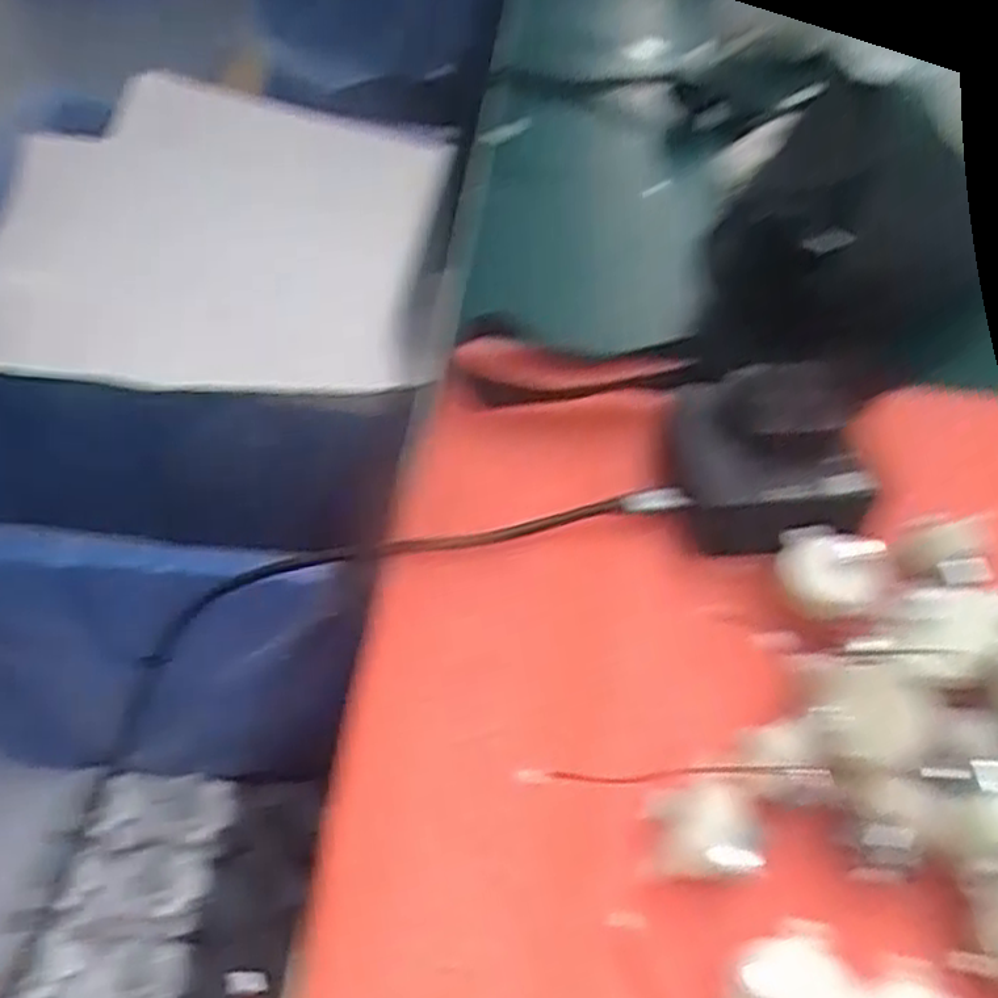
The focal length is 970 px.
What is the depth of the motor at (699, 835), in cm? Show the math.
Opposite edges: (649, 818), (759, 818)
True span ≈ 3.3 cm
Span in pixels = 759 - 649 = 110 px
Depth = focal length · true span / span in pixels = 970 · 3.3 / 110 = 29.1 cm
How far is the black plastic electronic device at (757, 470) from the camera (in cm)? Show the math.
Opposite edges: (669, 474), (868, 475)
True span ≈ 8.2 cm
Span in pixels = √((868 - 669)² + (475 - 474)²) = 199 px
Depth = focal length · true span / span in pixels = 970 · 8.2 / 199 = 40.0 cm
